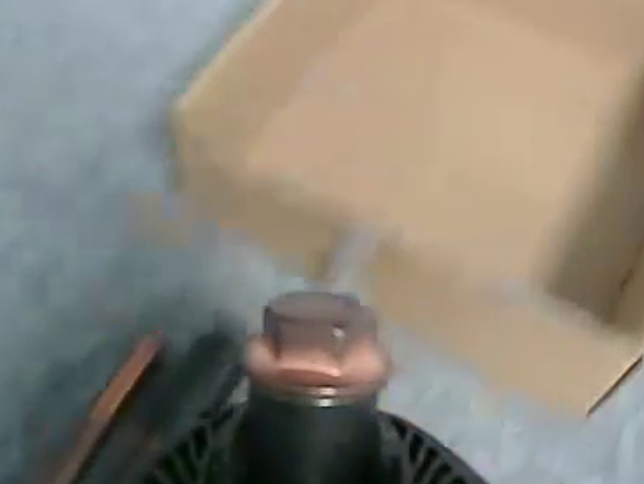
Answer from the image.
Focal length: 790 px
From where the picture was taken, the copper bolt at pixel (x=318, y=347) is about 10.8cm away.
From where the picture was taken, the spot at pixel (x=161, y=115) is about 30.5cm away.
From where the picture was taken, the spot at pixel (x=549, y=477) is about 23.7cm away.
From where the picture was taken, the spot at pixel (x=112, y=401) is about 23.7cm away.
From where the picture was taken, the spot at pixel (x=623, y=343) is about 20.7cm away.
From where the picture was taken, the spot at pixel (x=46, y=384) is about 24.6cm away.
